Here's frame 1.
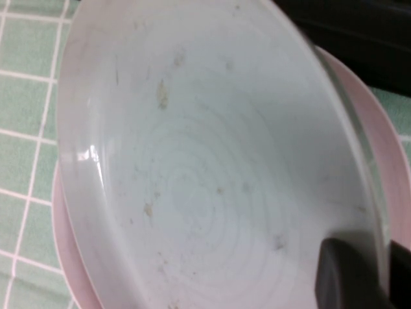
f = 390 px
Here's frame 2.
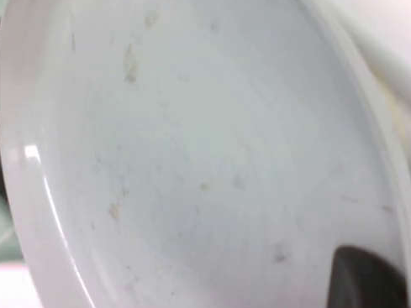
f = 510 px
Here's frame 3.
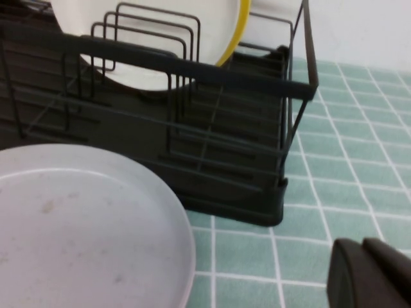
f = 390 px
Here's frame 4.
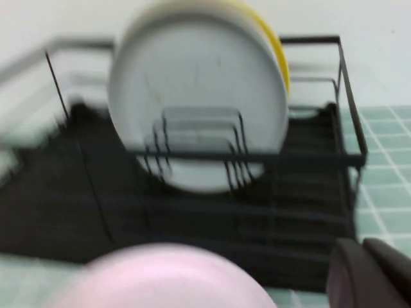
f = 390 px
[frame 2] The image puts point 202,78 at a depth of seventeen centimetres.
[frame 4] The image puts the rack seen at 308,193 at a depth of forty-two centimetres.
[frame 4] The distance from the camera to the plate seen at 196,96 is forty-two centimetres.
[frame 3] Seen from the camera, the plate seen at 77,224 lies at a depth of thirty centimetres.
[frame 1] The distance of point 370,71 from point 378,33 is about two centimetres.
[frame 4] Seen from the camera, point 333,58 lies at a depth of fifty-six centimetres.
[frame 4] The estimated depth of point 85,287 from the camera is thirty-four centimetres.
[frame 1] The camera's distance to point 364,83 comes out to twenty-one centimetres.
